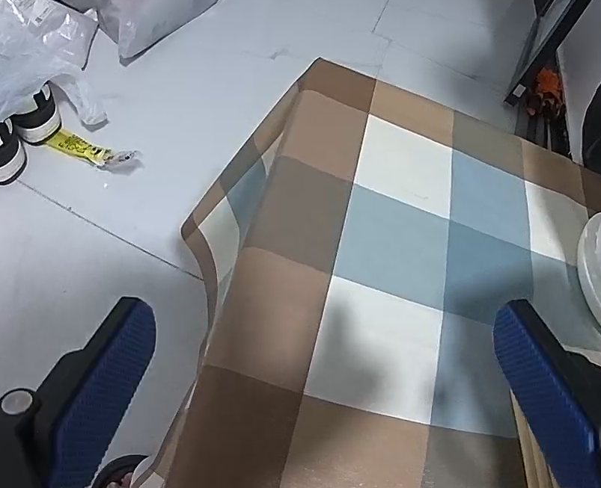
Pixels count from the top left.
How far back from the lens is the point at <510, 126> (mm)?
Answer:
1023 millimetres, roughly.
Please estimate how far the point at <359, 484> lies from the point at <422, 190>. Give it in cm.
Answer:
Roughly 17.6 centimetres.
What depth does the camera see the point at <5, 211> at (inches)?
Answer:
I'd say 24.8 inches.
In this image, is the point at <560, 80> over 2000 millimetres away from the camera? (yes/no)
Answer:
no
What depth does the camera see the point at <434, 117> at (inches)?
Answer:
12.5 inches or so.
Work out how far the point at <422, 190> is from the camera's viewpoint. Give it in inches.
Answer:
Approximately 10.9 inches.
